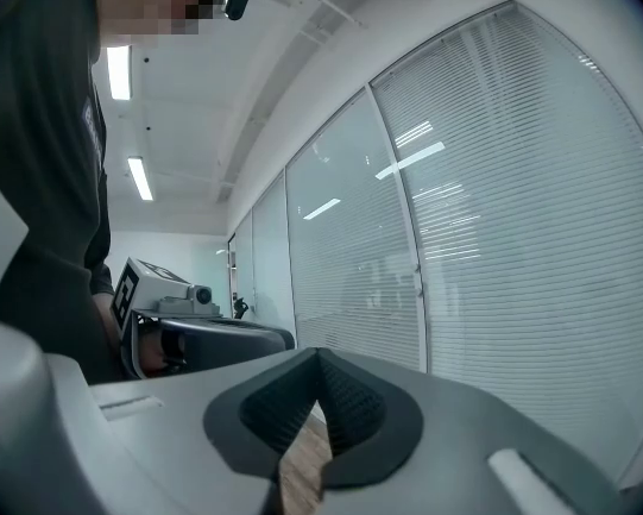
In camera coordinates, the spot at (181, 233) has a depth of 298 cm.
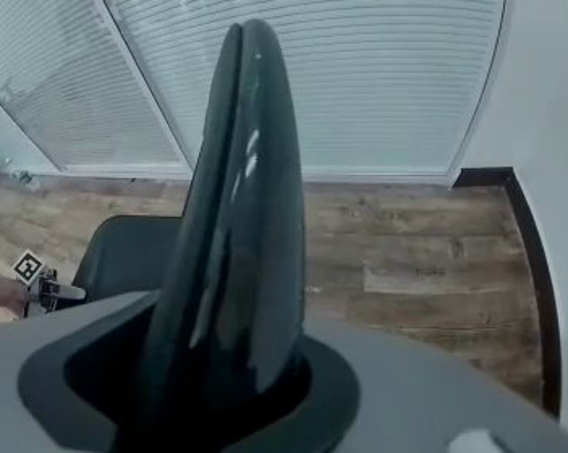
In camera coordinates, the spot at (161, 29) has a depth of 51 cm.
